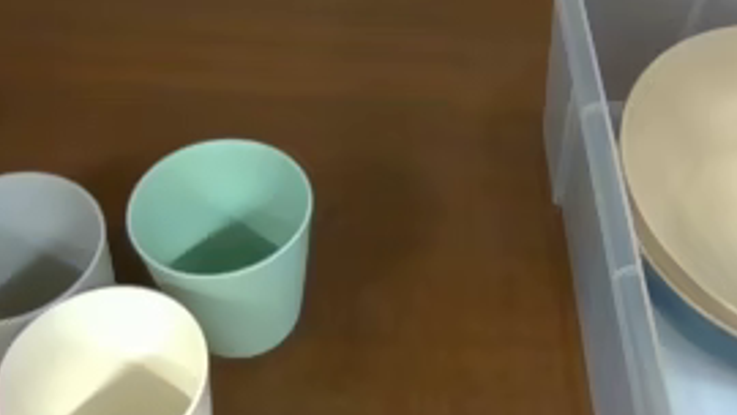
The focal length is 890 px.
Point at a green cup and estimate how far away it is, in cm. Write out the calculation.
Position in the image: (219, 211)
Opposite edges: (221, 140), (221, 353)
Size in the image = 353 - 140 = 213 px
Real size: about 9.7 cm
Distance from the camera = focal length * real size / size in the image = 890 * 9.7 / 213 = 40.5 cm
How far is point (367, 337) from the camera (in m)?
0.44
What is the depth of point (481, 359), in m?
0.43
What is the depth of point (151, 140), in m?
0.51
